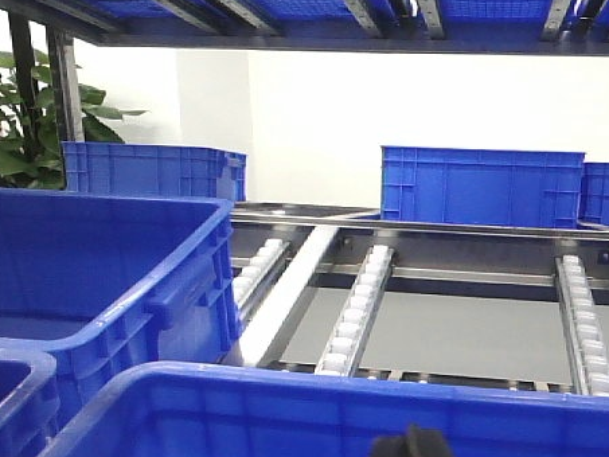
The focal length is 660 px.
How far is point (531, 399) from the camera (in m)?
0.39
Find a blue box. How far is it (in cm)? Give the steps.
Position in the image: (430, 184)
Edges: (383, 184), (580, 190)
Apparent size = √((580 − 383)² + (190 − 184)²) = 197 px
Actual size ≈ 38.5 cm
Depth = focal length × actual size ÷ apparent size = 660 × 38.5 ÷ 197 = 129.0 cm
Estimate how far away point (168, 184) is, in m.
1.68
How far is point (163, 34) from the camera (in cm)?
177.4
